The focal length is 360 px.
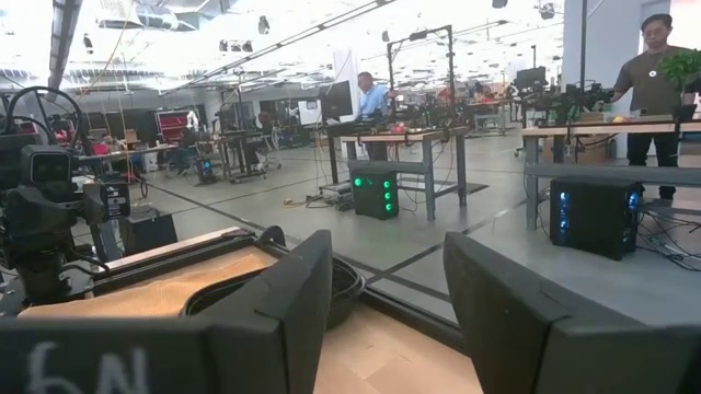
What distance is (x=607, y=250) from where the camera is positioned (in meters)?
2.334

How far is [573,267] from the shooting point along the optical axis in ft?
7.401

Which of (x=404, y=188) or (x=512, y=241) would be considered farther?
(x=404, y=188)

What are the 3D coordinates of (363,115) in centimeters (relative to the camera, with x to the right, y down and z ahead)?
(13.8, -82.2, 364.6)

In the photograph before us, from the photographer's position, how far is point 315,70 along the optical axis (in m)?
5.049

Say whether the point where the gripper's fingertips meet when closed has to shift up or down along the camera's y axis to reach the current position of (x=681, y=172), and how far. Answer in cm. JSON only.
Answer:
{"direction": "up", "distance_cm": 16.3}

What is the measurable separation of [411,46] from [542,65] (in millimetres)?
1688

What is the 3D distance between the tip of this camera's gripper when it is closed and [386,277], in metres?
2.321

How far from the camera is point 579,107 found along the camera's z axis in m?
2.646

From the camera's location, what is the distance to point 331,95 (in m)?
3.749

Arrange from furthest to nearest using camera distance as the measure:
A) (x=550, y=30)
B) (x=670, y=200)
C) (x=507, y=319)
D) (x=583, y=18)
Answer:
(x=550, y=30) → (x=583, y=18) → (x=670, y=200) → (x=507, y=319)

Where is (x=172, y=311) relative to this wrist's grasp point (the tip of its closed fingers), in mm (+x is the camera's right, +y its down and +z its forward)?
(-272, 153, 410)

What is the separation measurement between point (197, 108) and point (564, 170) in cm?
453.5

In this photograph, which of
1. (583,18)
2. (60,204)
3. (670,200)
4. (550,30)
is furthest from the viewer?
(550,30)

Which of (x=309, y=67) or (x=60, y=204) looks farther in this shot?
(x=309, y=67)

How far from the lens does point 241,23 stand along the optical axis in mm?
4833

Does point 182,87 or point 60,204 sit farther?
point 182,87

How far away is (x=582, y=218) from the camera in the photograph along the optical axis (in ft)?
7.983

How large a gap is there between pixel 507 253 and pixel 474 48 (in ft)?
10.049

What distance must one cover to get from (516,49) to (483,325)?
5.206m

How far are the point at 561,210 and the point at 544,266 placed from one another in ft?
1.632

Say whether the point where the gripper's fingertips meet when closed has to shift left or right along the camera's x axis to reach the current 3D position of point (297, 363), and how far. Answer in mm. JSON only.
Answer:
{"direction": "left", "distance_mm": 22}

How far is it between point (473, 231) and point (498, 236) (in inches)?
9.13

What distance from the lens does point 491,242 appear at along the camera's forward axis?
276.1 centimetres

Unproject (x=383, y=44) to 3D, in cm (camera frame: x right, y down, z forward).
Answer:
(45.1, -199.0, 465.0)

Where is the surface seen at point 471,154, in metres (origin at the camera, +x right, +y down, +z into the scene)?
(1.744, -0.579, 5.062)

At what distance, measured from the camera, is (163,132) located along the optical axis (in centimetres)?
487.7
